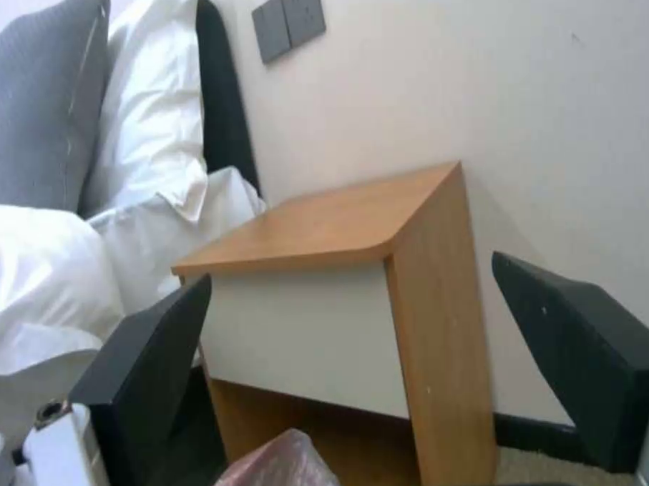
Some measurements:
Given pixel (120, 127) and pixel (119, 231), return the one farther from the camera.
Answer: pixel (120, 127)
In this picture, how far from the camera is pixel (419, 188)?
Answer: 51.5 centimeters
Where along the depth axis is pixel (417, 239), counting from the camera?
Answer: 41.5 centimeters
Tell me if pixel (499, 80) is nearer to the camera than 20 centimeters. Write 1 for yes and 0 for no.
Answer: 0
Tell me how far into the scene pixel (36, 239) sits, measured from the camera.
Answer: 44.2 centimeters
Compute the depth of pixel (182, 235) in camera coordinates.
Answer: 68.7 centimeters
